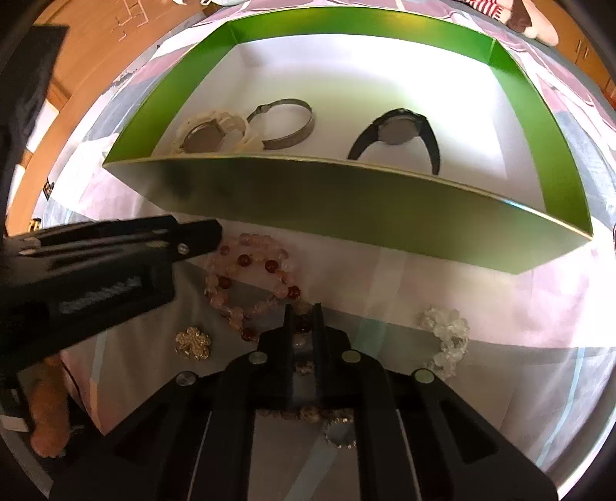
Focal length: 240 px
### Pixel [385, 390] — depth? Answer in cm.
Approx. 6.0 centimeters

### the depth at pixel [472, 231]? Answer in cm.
Approx. 8.2 centimeters

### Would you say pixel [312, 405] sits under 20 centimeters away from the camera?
Yep

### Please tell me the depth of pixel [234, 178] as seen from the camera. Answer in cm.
Approx. 9.3 centimeters

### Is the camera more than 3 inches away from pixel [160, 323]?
Yep

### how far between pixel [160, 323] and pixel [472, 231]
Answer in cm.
Approx. 19.4 centimeters

